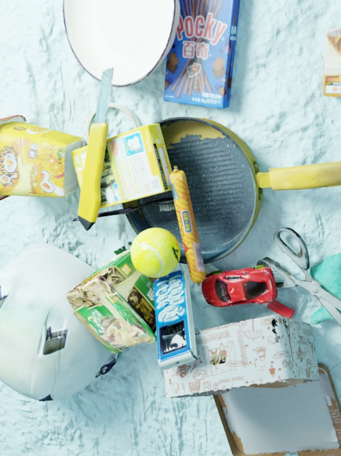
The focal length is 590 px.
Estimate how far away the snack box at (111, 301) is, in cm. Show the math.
Edge pixels: (96, 270), (152, 342)
Physical size across the view ≈ 12.6 cm
Apparent size = √((152 - 96)² + (342 - 270)²) = 91 px
Distance = focal length · physical size / apparent size = 590 · 12.6 / 91 = 81.7 cm
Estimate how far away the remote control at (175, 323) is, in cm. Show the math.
Edge pixels: (179, 264), (189, 362)
Physical size across the view ≈ 12.5 cm
Apparent size = √((189 - 179)² + (362 - 264)²) = 99 px
Distance = focal length · physical size / apparent size = 590 · 12.5 / 99 = 74.5 cm
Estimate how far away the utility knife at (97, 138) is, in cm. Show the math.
Edge pixels: (103, 71), (87, 229)
Physical size across the view ≈ 20.4 cm
Apparent size = √((103 - 87)² + (229 - 71)²) = 159 px
Distance = focal length · physical size / apparent size = 590 · 20.4 / 159 = 75.7 cm
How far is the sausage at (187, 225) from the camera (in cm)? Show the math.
Edge pixels: (175, 168), (199, 284)
Physical size across the view ≈ 15.2 cm
Apparent size = √((199 - 175)² + (284 - 168)²) = 118 px
Distance = focal length · physical size / apparent size = 590 · 15.2 / 118 = 76.0 cm
